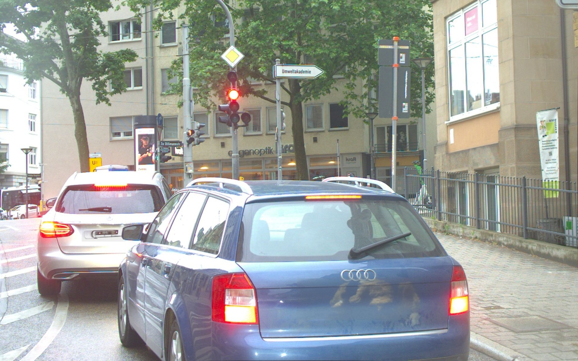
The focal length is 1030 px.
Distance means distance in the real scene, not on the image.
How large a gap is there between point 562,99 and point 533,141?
954 millimetres

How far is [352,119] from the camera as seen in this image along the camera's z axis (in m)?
63.3

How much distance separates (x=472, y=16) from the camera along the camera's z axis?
2044 centimetres

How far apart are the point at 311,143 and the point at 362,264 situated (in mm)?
45158

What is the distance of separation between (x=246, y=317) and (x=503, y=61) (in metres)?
17.3

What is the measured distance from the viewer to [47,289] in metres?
11.8

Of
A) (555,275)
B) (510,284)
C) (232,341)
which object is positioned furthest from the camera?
(555,275)

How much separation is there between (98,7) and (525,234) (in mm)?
42171

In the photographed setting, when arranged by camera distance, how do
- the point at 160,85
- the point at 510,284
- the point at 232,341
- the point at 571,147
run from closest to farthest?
the point at 232,341 → the point at 510,284 → the point at 571,147 → the point at 160,85

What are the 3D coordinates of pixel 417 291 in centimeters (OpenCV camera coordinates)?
(70, 62, 557)

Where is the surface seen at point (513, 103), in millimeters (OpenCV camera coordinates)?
(4057, -1300, 18463)

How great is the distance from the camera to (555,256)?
49.6 ft

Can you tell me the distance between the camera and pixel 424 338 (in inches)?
220

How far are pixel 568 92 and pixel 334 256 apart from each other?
44.2 ft

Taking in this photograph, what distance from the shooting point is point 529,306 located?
35.1 feet

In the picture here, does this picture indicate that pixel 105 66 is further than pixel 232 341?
Yes

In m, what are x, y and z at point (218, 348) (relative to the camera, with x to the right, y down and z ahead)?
(-0.37, 0.92, 5.59)

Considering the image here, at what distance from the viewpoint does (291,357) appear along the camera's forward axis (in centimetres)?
544

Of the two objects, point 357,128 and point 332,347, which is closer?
point 332,347

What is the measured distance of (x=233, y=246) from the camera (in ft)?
18.2

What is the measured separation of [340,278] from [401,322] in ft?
1.35

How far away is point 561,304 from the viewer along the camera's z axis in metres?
10.7

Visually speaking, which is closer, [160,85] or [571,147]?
[571,147]
